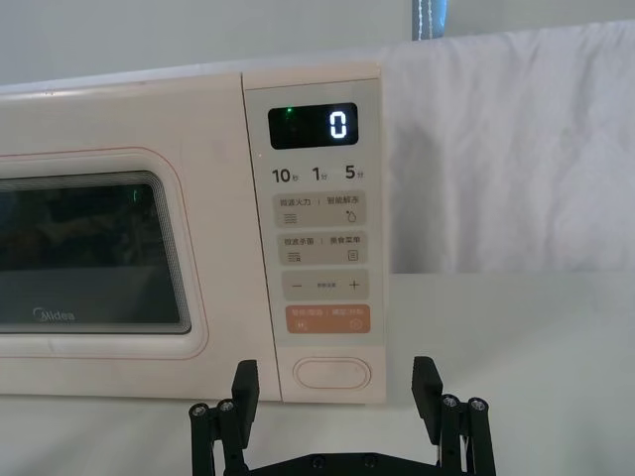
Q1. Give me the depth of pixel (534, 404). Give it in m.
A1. 0.302 m

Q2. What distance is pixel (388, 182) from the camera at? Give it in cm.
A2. 58.1 cm

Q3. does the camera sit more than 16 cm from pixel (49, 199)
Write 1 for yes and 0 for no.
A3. 1

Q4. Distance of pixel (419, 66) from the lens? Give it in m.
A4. 0.525 m

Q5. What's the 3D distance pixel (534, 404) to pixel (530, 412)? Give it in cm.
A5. 1.0 cm

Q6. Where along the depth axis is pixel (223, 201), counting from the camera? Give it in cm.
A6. 25.2 cm

